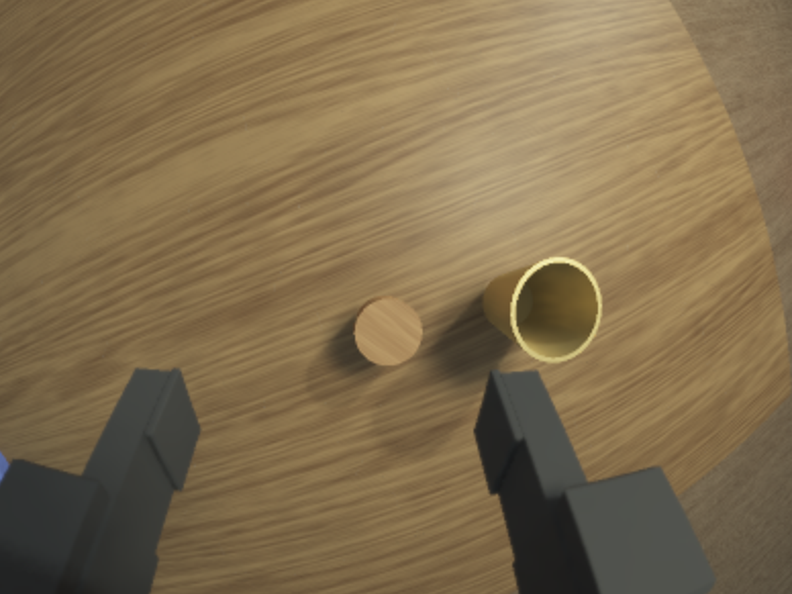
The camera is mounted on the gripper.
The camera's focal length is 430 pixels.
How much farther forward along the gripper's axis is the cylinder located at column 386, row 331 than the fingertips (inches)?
6.9 in.
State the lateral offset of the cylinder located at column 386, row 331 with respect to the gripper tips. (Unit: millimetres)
28 mm to the right.
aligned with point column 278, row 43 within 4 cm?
Nope.
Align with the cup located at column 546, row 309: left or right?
Right.
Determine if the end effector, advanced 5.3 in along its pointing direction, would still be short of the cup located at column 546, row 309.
Yep.
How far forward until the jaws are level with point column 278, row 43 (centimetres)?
33.4 cm.
